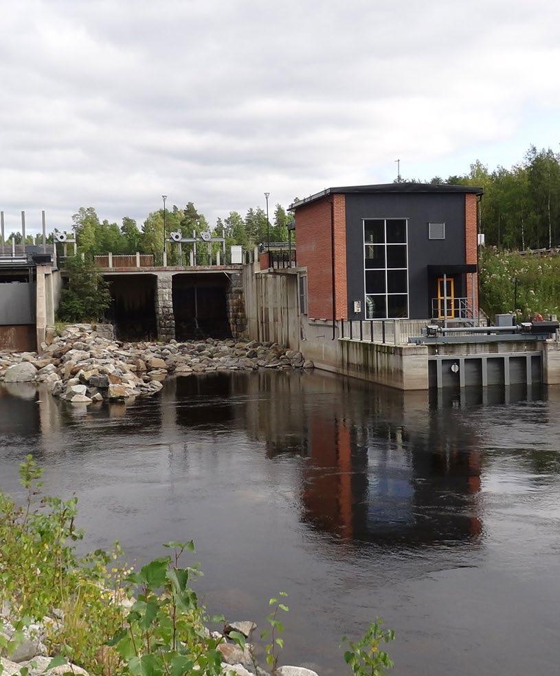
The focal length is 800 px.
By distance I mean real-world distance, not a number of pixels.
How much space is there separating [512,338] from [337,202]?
35.5 feet

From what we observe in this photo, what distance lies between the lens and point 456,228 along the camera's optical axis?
38875mm

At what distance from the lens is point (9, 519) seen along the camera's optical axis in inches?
421

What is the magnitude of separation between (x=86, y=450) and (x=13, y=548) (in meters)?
11.9

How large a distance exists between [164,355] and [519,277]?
873 inches

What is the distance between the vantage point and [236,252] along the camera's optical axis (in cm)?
5866

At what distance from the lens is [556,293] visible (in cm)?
4856

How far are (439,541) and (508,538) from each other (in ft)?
3.73

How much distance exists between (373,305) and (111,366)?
12611mm

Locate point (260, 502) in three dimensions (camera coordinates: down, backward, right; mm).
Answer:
(3258, -15844, -380)

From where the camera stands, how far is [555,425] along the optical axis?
2311cm

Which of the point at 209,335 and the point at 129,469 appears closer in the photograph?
the point at 129,469

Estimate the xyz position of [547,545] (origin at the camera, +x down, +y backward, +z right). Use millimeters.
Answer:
(3303, -12766, 4266)

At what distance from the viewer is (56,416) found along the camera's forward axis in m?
27.6

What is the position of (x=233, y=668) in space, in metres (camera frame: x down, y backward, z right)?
(3.20, -7.74, -0.45)

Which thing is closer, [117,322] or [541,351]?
[541,351]

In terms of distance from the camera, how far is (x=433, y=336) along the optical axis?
1211 inches

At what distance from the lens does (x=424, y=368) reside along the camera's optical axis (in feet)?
100

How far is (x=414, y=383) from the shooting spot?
30.5 m

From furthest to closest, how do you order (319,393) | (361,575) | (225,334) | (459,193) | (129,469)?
(225,334) → (459,193) → (319,393) → (129,469) → (361,575)

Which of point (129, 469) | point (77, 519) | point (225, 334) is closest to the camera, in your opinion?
point (77, 519)

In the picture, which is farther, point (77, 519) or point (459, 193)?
point (459, 193)

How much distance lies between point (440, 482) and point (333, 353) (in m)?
21.2
